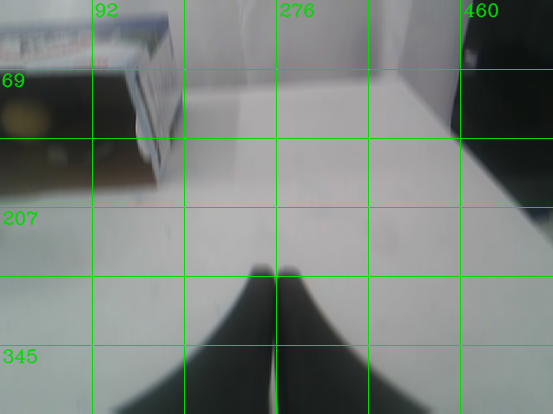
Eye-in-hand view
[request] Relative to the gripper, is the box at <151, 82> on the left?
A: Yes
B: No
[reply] A
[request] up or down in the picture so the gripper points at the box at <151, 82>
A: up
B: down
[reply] A
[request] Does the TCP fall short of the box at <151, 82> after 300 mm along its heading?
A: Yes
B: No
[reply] A
